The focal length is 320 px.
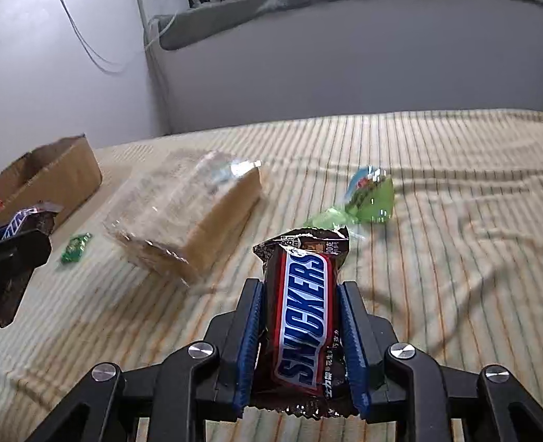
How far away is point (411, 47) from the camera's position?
0.623 meters

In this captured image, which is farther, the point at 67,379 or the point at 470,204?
the point at 470,204

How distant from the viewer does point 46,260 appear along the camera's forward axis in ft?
0.449

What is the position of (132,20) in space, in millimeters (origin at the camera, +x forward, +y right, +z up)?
(653, -371, 505)

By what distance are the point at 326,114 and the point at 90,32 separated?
0.611 metres

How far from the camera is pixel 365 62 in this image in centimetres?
67.3

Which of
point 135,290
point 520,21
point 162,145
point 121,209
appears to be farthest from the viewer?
point 520,21

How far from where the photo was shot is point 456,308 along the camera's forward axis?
140 millimetres

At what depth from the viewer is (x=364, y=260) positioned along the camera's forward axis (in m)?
0.185

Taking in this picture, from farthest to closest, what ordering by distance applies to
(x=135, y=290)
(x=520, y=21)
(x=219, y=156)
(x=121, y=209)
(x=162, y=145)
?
1. (x=520, y=21)
2. (x=162, y=145)
3. (x=219, y=156)
4. (x=121, y=209)
5. (x=135, y=290)

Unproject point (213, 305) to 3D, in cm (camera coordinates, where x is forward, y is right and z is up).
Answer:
(17.9, -3.4, -4.9)

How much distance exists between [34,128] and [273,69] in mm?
557

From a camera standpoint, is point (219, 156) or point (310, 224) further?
point (219, 156)

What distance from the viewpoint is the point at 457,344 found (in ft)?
0.411

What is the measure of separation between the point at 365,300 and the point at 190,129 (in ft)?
2.705

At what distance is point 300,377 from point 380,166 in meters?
0.218

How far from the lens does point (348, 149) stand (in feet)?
0.982

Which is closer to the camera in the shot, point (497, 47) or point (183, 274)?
point (183, 274)

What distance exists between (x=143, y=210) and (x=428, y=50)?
725 mm

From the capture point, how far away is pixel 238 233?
0.749 ft

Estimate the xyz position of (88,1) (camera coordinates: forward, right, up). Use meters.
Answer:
(0.494, -0.414, 0.468)

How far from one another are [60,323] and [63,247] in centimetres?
10.4

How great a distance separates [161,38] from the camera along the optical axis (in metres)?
0.716
